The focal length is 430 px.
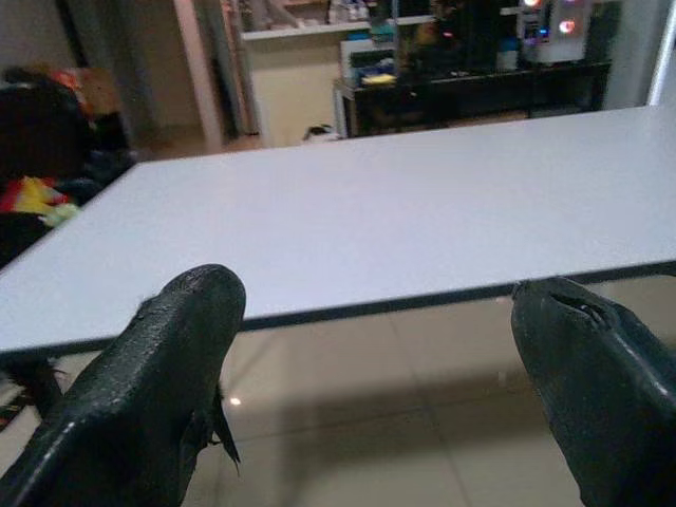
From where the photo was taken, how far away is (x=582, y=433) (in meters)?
0.07

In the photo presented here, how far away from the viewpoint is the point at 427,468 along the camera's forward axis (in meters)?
0.84

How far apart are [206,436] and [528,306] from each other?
69 millimetres

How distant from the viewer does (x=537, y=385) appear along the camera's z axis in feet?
0.30

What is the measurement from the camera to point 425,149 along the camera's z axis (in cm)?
83.5

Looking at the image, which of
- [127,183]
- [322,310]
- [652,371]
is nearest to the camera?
[652,371]

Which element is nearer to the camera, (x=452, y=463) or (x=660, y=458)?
(x=660, y=458)

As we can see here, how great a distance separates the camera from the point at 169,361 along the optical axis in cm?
6.6

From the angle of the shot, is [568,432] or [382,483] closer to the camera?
[568,432]

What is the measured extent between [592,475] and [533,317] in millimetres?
30

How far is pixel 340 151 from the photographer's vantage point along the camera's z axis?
866 millimetres

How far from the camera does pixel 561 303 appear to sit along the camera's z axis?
80 millimetres

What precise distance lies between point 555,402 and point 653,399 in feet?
0.07

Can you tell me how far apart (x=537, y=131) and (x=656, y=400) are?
3.006 ft

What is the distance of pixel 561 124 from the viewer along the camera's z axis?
0.90 meters

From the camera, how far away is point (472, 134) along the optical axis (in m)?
0.88

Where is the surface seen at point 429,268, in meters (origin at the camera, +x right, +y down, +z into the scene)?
(0.087, 0.014, 0.426)

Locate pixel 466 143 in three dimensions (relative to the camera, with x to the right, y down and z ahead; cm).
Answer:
(24.7, -21.9, 84.3)

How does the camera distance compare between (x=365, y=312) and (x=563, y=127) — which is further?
(x=563, y=127)

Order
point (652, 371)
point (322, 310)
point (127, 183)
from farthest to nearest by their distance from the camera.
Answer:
point (127, 183), point (322, 310), point (652, 371)

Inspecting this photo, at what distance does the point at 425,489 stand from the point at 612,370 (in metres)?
0.87

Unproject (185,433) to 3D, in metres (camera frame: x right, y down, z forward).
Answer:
(-0.024, 0.028, 0.066)
